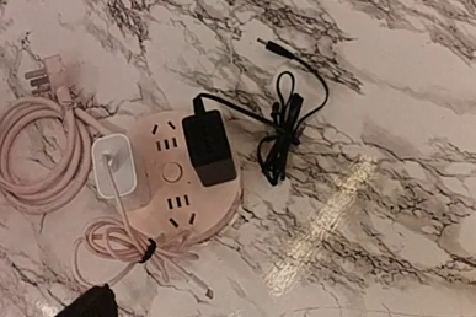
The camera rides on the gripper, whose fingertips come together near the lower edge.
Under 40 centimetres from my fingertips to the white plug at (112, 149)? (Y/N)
Y.
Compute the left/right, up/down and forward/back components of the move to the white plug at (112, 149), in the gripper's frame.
11.8 centimetres to the left / 5.5 centimetres down / 15.9 centimetres forward.
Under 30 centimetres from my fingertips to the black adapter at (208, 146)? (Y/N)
Y.
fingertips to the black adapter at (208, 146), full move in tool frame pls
5.3 centimetres to the left / 5.2 centimetres down / 16.0 centimetres forward.
